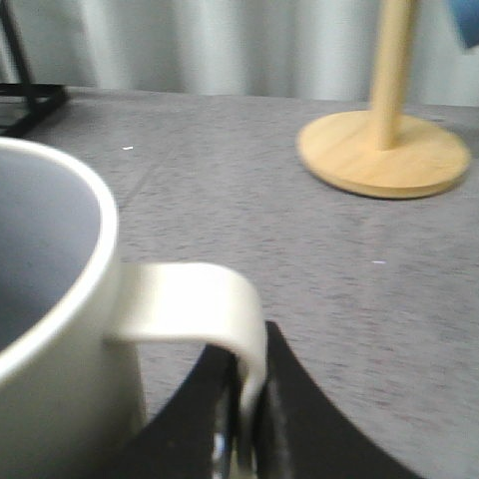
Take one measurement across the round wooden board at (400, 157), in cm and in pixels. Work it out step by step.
Real size: about 12.3 cm
Endpoints: (299, 145), (468, 165)
Size in the image = sqrt((468 - 299)^2 + (165 - 145)^2) = 170 px
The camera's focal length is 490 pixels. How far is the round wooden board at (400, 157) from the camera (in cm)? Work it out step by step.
Distance = focal length * real size / size in the image = 490 * 12.3 / 170 = 35.5 cm
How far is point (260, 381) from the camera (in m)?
0.09
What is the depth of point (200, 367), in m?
0.09
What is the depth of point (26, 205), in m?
0.11
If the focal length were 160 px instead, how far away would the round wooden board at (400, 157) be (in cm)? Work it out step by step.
Distance = focal length * real size / size in the image = 160 * 12.3 / 170 = 11.6 cm
